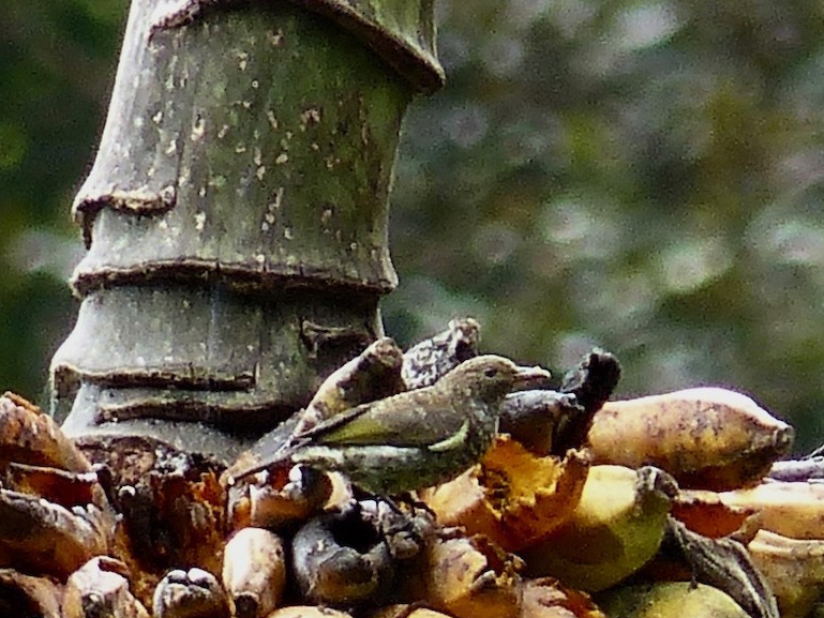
What's the minimum gripper opening that fits around the small bird (millimeters)? Roughly is fine. Answer: About 35 mm
how long is the small bird
I need it in millimeters. Roughly is fine. Answer: About 119 mm
Depth reading at the small bird (millimeters)? Roughly is fine. Answer: About 999 mm
